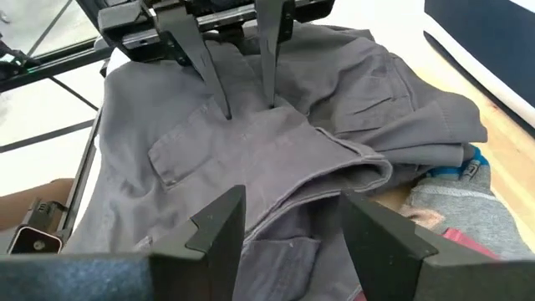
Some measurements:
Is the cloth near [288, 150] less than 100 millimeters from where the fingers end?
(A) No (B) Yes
(B)

